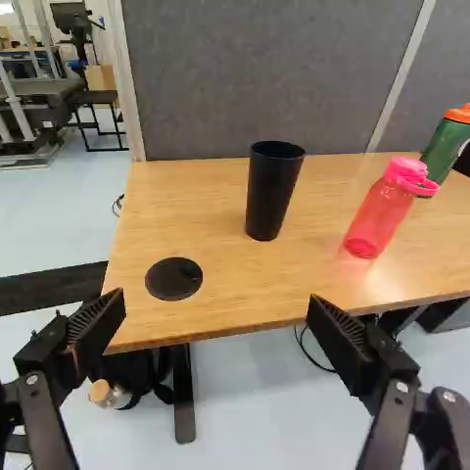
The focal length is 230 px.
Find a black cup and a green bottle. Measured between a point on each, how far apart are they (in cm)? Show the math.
Black cup: pixel (275, 161), depth ≈ 34.5 cm
Green bottle: pixel (455, 129), depth ≈ 50.9 cm
Gap across the image ≈ 47.1 cm
Depth gap = 50.9 − 34.5 = 16.4 cm
Straight-line distance = √(gap across the image² + depth gap²) = √(47.1² + 16.4²) = 49.9 cm
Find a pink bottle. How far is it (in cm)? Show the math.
Pixel: (384, 210)
Opposite edges: (368, 191), (400, 220)
Size in pixels = √((400 − 368)² + (220 − 191)²) = 43 px
Physical size ≈ 6.7 cm
Distance = focal length × physical size / size in pixels = 230 × 6.7 / 43 = 35.8 cm
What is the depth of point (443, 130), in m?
0.525
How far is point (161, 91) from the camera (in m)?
0.662
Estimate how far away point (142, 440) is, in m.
0.764
